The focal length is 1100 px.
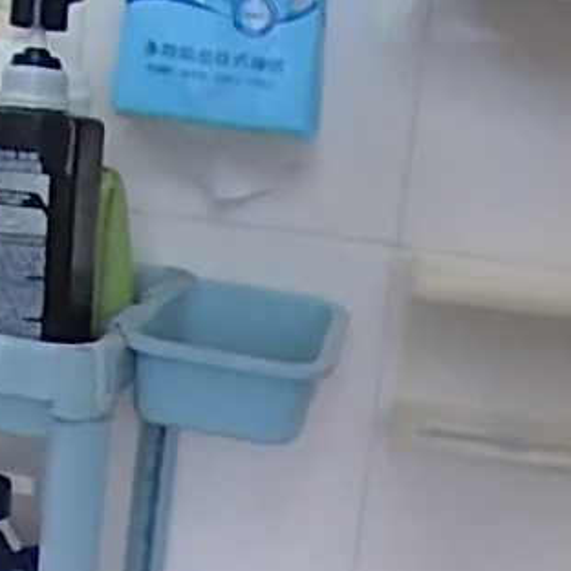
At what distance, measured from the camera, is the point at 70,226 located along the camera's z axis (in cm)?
63.1

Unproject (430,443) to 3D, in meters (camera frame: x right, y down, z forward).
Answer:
(0.106, 0.115, 0.790)

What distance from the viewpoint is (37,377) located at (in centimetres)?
60.3

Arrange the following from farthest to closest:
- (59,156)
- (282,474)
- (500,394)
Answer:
(282,474)
(500,394)
(59,156)

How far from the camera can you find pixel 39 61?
63.2 cm

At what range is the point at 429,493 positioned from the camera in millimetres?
794

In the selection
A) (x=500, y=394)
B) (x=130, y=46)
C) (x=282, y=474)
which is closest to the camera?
(x=130, y=46)

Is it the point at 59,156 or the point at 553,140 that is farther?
the point at 553,140

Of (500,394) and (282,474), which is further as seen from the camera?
(282,474)

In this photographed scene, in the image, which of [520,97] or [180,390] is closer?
[180,390]

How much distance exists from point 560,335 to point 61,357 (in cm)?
39.0

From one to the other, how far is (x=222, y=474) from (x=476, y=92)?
14.21 inches

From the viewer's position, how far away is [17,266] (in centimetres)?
62.3

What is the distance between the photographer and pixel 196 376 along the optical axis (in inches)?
24.96

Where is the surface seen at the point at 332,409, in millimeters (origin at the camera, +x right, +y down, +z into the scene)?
(39, 102, 903)

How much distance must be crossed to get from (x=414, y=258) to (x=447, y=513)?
190 millimetres

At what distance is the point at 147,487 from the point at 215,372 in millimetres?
263

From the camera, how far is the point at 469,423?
2.610ft

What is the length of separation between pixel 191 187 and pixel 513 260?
0.250 metres

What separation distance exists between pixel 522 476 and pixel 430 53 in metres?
0.318

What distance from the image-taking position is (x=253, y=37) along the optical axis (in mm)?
719

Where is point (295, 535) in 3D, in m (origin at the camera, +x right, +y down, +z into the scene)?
(0.009, 0.211, 0.930)

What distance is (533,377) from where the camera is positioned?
2.647 feet
